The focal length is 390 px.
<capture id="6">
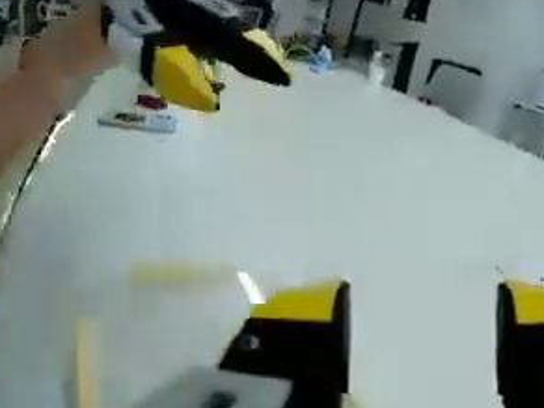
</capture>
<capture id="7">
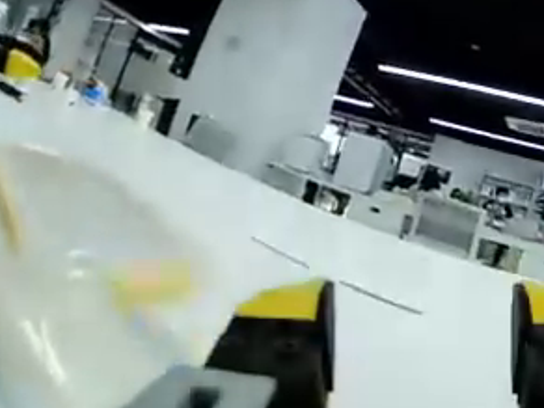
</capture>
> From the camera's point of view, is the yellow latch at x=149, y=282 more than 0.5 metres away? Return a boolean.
False
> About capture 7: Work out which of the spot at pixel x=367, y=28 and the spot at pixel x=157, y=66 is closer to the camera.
The spot at pixel x=367, y=28.
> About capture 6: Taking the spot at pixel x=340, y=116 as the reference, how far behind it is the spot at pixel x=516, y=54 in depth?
1.278 metres.
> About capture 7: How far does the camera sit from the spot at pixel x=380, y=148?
2.631 metres.
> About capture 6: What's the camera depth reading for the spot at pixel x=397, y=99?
1.440 metres.
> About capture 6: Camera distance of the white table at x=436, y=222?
0.544 metres.
